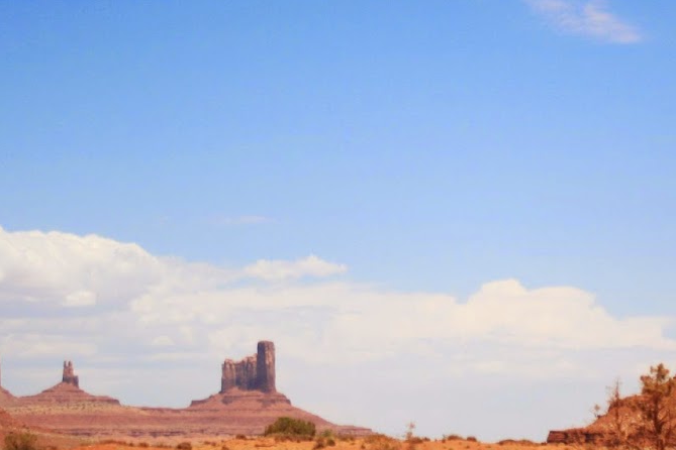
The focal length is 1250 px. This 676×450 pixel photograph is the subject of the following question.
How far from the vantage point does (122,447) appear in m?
53.9

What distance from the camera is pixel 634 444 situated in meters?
22.6

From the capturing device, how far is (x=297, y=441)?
197ft

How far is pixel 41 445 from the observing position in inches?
3223

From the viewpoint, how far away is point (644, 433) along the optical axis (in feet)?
74.5

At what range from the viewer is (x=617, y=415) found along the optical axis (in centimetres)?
2295

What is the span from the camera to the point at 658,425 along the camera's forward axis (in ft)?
73.8
